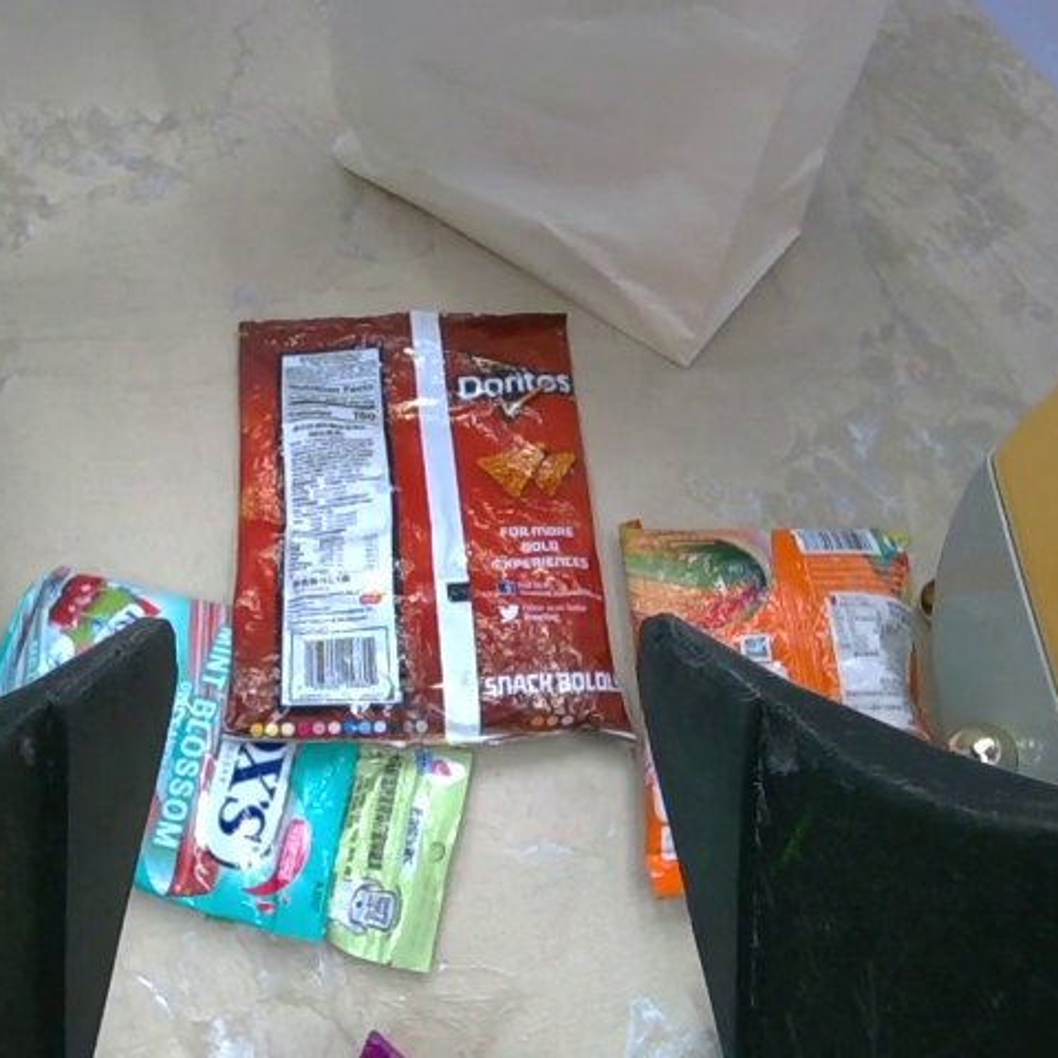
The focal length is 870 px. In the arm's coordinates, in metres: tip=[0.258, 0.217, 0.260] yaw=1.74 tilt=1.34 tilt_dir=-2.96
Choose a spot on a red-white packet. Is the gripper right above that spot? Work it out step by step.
Red-white packet: at (419, 519)
Where the gripper would land: (434, 820)
Offset right in the image ≈ -0.005 m
Offset up in the image ≈ 0.136 m
Image right, in the arm's axes = (cos(yaw), sin(yaw)) = (cos(1.74), sin(1.74)) = (-0.168, 0.986)
Image up, in the arm's axes = (-sin(yaw), cos(yaw)) = (-0.986, -0.168)
Move = offset right · image right + offset up · image up = -0.005 · (-0.168, 0.986) + 0.136 · (-0.986, -0.168) = (-0.133, -0.028) m
Goal = tip + move = (0.258, 0.217) + (-0.133, -0.028) = (0.125, 0.189) m
Length of the move = √((-0.133)² + (-0.028)²) = 0.136 m
Lined up (within 0.02 m)? 0.136 ≥ 0.02, so no
